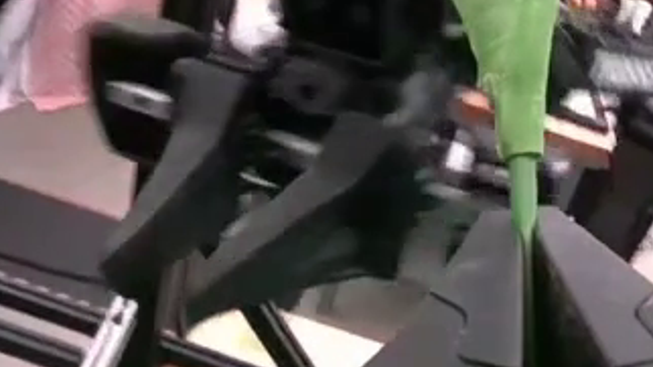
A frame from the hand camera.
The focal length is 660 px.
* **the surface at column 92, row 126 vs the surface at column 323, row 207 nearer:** The surface at column 323, row 207
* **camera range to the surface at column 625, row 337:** 6.2 centimetres
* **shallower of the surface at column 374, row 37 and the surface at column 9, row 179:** The surface at column 374, row 37
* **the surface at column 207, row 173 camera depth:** 21.2 centimetres
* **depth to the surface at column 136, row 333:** 65.7 centimetres
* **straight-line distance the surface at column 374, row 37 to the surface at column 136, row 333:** 50.2 centimetres
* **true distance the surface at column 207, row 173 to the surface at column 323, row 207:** 4.1 centimetres
